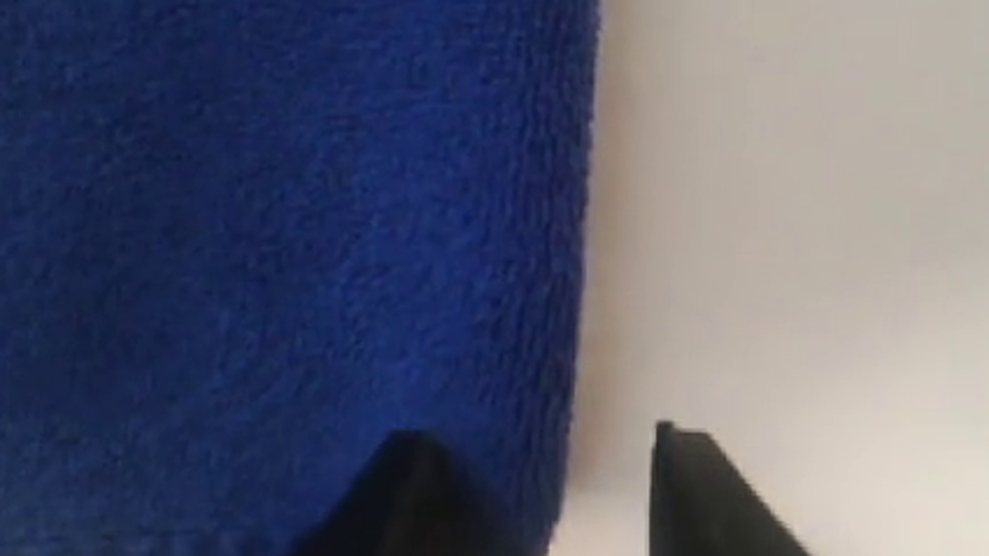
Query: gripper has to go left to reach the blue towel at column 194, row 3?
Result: Yes
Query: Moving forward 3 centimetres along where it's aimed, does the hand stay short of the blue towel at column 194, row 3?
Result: No
